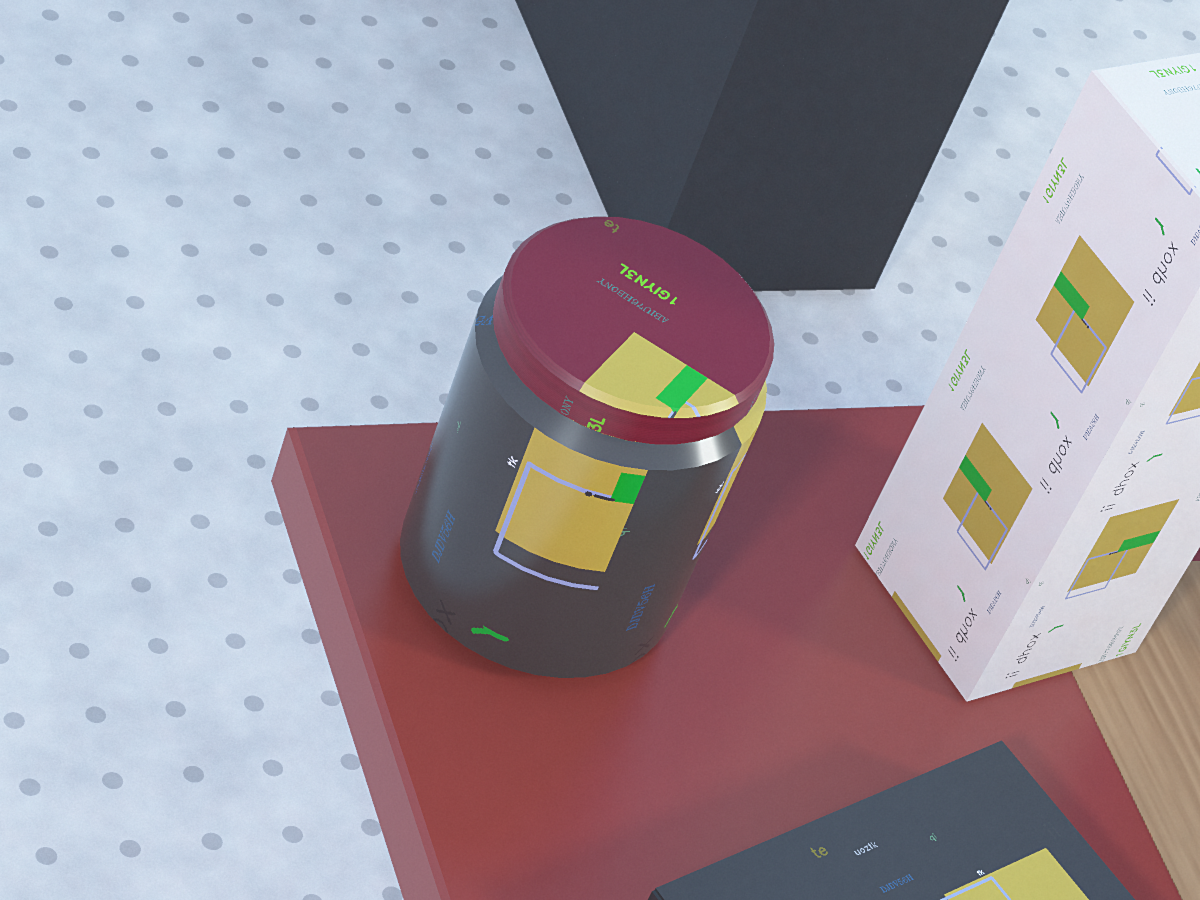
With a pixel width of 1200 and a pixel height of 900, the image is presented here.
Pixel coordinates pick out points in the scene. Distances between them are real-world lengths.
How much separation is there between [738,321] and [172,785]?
0.903 m

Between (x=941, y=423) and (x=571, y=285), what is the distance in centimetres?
14.6

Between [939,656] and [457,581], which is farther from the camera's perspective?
[939,656]

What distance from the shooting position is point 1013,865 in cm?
96.3

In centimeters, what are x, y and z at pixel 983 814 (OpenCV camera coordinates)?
(11.5, 10.9, 97.3)

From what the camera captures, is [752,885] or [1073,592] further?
[1073,592]

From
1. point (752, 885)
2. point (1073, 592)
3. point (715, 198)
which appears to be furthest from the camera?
point (715, 198)

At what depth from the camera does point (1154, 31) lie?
255.2 cm

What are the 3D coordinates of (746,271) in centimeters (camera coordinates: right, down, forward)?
(9.8, -11.9, 217.7)

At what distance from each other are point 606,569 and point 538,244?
3.82 inches

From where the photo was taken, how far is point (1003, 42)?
248.4cm

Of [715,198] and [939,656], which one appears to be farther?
[715,198]

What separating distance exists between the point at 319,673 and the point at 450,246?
15.41 inches

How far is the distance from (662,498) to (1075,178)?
15.2 centimetres

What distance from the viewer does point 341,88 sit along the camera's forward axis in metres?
2.227

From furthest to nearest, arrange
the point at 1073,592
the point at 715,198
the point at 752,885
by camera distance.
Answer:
the point at 715,198
the point at 1073,592
the point at 752,885

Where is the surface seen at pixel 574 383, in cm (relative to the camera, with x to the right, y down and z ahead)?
(-0.7, -1.9, 91.1)

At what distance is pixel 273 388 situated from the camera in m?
2.010

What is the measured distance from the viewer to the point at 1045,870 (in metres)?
0.965

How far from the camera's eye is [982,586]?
101.7cm

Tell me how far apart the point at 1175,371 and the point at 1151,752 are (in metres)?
0.160

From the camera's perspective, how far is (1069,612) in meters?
1.024

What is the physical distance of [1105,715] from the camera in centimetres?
104.9
